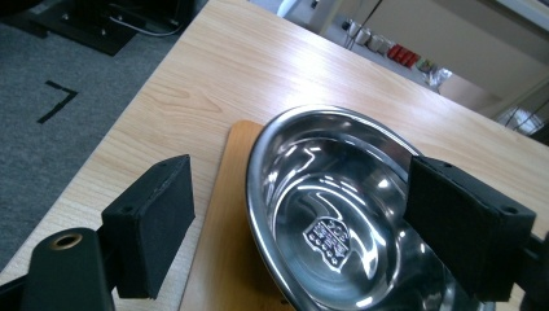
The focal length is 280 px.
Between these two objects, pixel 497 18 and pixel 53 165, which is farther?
pixel 497 18

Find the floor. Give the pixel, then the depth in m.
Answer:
(40, 97), 0.886 m

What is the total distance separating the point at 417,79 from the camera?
2064mm

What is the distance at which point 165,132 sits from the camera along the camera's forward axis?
179 mm

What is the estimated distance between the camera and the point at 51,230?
4.90 inches

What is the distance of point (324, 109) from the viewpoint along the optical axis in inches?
6.66

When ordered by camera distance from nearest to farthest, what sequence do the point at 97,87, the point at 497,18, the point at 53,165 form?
the point at 53,165
the point at 97,87
the point at 497,18

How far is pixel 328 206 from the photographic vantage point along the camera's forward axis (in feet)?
0.602

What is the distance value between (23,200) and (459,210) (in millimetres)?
939

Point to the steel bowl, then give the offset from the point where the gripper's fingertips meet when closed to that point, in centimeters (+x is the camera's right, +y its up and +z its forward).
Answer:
(337, 214), offset (3.1, -3.1, 6.9)

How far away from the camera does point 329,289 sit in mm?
151

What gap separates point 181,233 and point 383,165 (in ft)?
0.469

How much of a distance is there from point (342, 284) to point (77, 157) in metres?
0.915

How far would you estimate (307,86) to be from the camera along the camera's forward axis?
276 millimetres

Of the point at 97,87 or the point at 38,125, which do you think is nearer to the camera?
the point at 38,125

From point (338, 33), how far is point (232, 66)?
1769 millimetres

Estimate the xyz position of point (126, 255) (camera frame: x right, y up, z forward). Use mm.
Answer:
(-35, -24, 66)

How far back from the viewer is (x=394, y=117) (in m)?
0.305

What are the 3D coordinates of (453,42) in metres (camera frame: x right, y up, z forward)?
(0.919, 0.583, 1.429)
